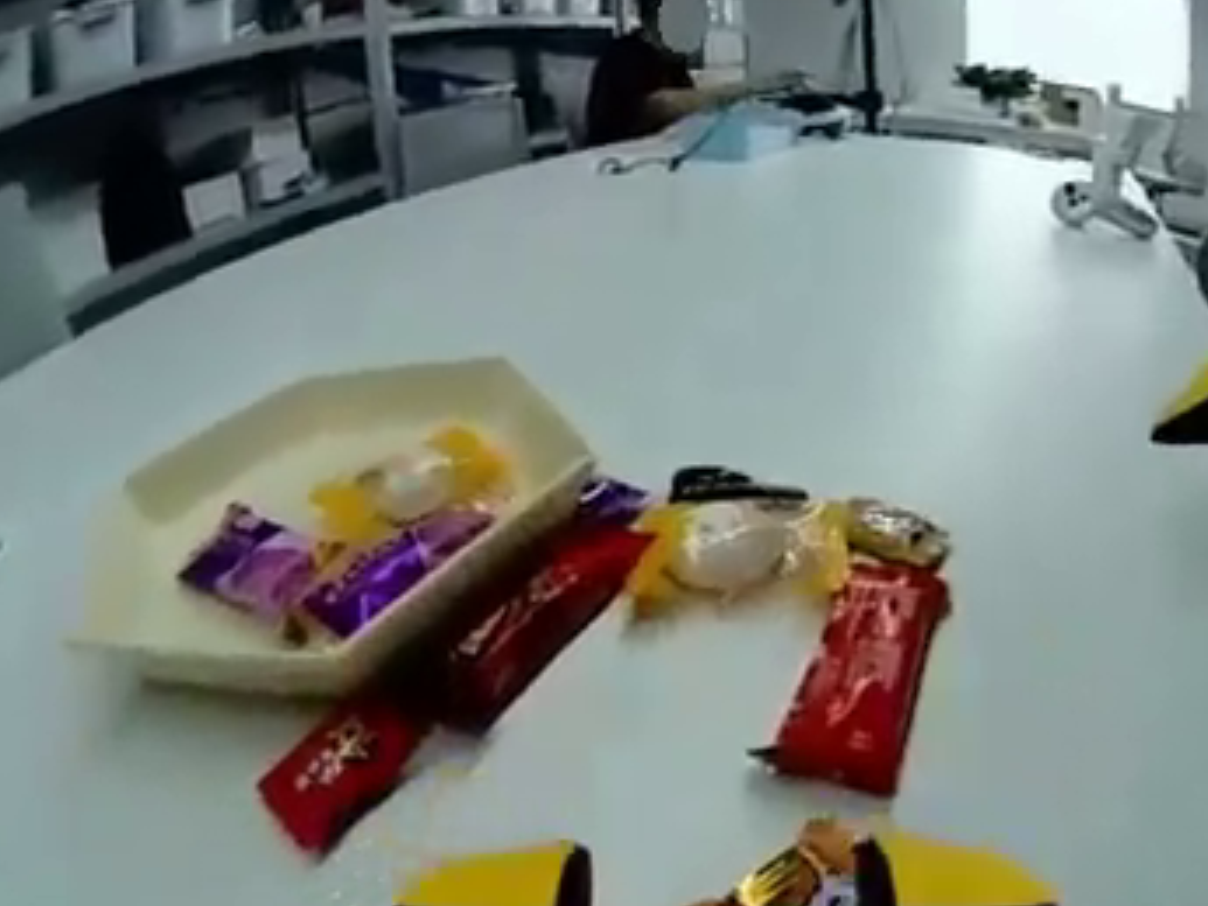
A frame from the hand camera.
[request] Where, left or right, would the largest red bar be in a left-right mirrored copy of the picture?
[reply] Left
[request] If the camera swivels sideways, in which direction, right or left, does the largest red bar get centred before it is lost?
[reply] Right
